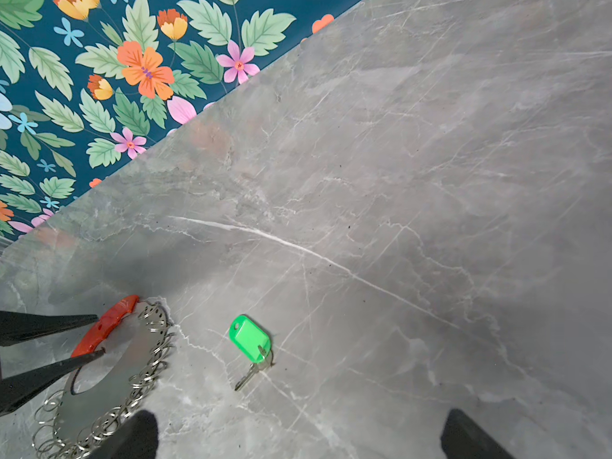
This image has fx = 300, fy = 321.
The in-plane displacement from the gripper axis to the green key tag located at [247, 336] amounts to 0.037 m left and 0.079 m down.
